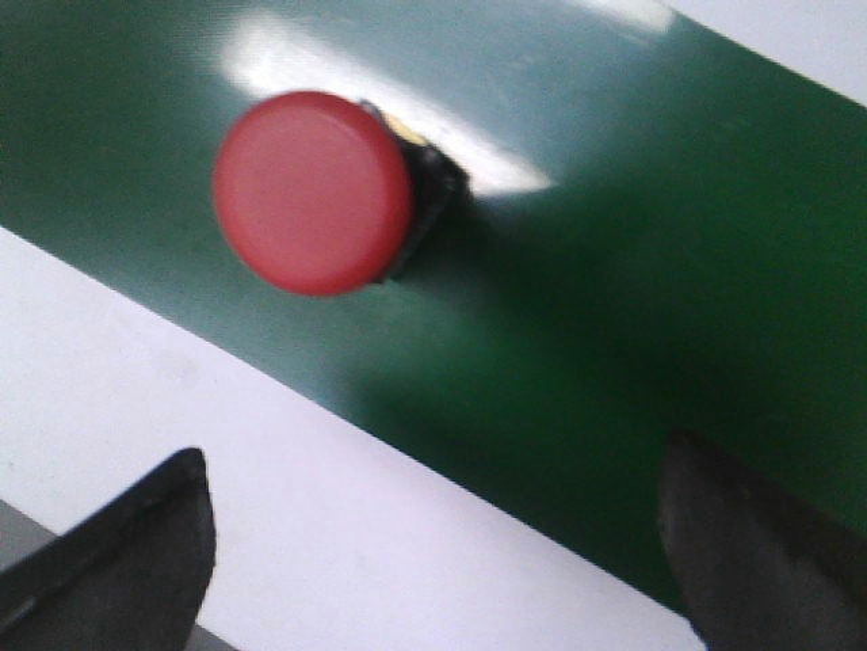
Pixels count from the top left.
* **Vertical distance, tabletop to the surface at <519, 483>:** 3 in.
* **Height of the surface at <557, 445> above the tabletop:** 3 in.
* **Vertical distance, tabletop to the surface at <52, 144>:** 3 in.
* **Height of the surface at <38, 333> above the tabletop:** 0 in.
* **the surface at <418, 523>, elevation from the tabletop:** 0 in.
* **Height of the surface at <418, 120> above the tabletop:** 3 in.
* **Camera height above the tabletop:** 10 in.
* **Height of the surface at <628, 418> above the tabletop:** 3 in.
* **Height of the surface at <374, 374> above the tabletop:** 3 in.
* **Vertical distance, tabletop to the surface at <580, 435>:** 3 in.
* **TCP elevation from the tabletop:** 6 in.
